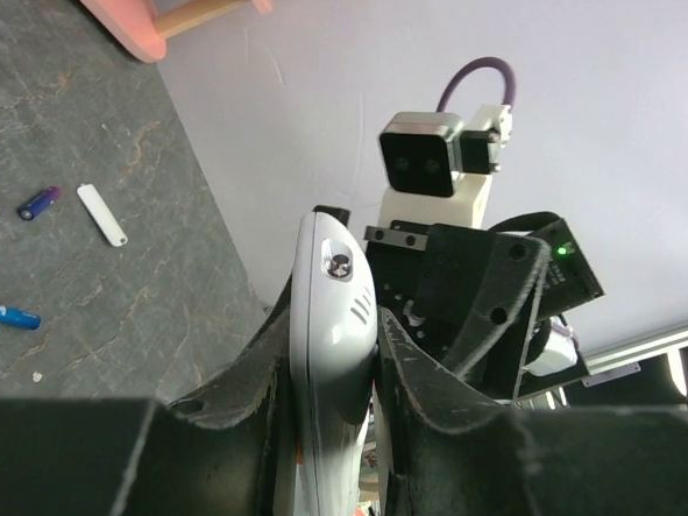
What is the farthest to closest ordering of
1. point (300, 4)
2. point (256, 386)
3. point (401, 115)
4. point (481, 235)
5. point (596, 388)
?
point (596, 388)
point (300, 4)
point (401, 115)
point (481, 235)
point (256, 386)

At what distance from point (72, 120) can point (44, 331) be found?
220mm

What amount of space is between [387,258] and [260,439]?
0.21m

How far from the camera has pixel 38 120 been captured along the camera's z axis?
0.38 meters

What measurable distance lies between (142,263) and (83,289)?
0.324ft

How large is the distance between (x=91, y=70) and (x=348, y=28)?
0.38 m

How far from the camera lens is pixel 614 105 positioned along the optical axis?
2.321ft

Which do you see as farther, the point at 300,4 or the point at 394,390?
the point at 300,4

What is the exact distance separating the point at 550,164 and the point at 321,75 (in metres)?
0.40

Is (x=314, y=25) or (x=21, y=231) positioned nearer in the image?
(x=21, y=231)

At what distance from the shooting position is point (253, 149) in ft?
2.43

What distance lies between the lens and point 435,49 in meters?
0.70

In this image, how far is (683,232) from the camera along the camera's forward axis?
76.5 cm

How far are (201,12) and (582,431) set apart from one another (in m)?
0.73

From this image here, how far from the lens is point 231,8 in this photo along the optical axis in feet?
2.09

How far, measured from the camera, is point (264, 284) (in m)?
0.81

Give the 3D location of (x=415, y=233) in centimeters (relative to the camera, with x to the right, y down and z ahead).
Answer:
(4.0, -1.4, 25.6)

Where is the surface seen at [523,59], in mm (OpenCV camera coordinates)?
(275, -304, 696)

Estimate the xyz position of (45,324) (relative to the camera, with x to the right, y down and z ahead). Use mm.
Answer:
(-206, 46, 313)

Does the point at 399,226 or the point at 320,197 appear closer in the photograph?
the point at 399,226

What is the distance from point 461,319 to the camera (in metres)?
0.23

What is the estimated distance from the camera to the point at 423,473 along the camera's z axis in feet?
0.21

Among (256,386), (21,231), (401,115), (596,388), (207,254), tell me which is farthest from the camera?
(596,388)
